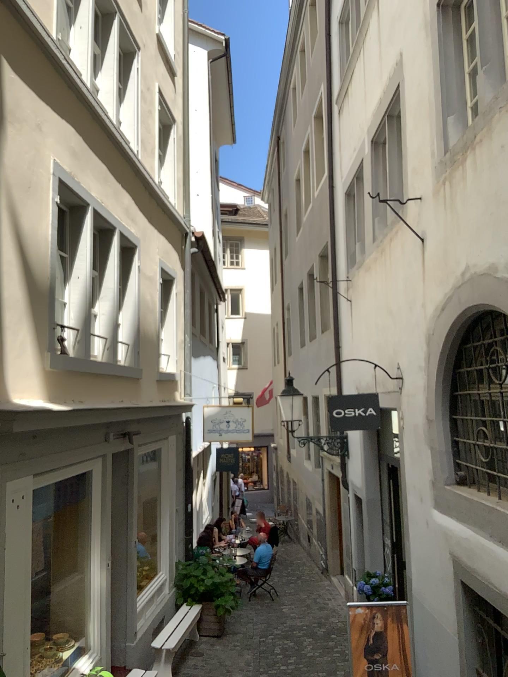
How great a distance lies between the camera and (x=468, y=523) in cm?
453

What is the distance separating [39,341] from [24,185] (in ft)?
3.93

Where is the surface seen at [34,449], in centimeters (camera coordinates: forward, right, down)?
(434, -168, 86)

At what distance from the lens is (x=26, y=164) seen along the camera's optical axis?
4398 millimetres

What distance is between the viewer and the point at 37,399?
14.4 ft

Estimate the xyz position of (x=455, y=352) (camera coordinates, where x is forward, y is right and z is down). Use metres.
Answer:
(4.78, 1.68, 0.13)

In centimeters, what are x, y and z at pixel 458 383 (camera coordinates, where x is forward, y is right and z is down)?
(479, 171, 40)

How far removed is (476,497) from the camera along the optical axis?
445 centimetres

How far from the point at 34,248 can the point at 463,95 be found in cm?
353

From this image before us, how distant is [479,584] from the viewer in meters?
4.48

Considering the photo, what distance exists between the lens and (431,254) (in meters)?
4.95

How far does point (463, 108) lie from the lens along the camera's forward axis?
14.4 feet

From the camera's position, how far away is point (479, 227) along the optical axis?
4109 mm

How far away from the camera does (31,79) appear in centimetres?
482
